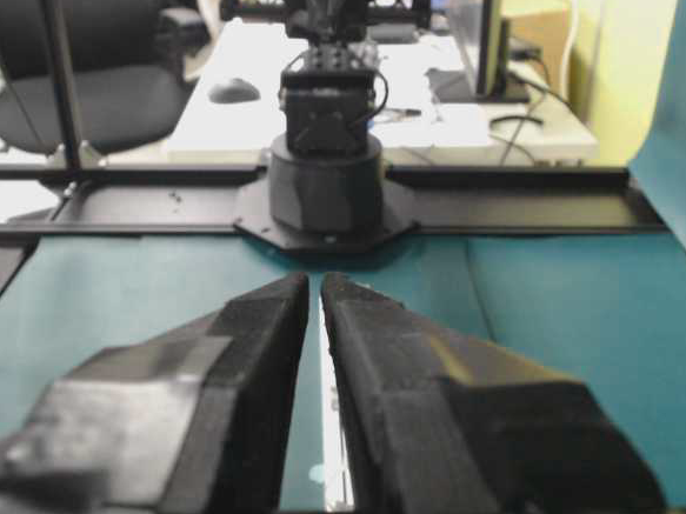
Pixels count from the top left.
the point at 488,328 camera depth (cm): 66
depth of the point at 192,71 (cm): 245
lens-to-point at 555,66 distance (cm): 221
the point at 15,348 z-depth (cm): 63
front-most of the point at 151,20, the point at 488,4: point at 488,4
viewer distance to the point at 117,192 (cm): 90
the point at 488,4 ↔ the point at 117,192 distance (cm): 58
